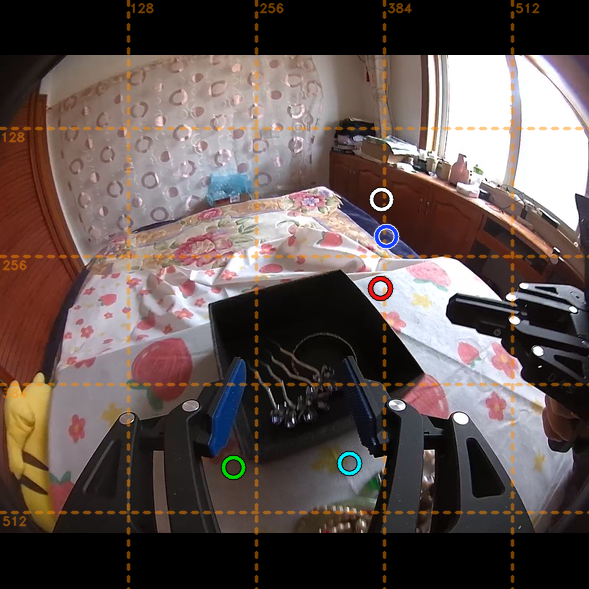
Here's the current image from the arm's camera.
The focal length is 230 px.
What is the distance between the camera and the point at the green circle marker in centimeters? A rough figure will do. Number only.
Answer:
14
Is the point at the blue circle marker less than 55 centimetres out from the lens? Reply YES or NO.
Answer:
NO.
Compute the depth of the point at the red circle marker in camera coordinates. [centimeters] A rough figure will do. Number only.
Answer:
28
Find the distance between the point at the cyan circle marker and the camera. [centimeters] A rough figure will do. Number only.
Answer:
14
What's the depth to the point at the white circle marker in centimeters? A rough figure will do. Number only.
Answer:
147
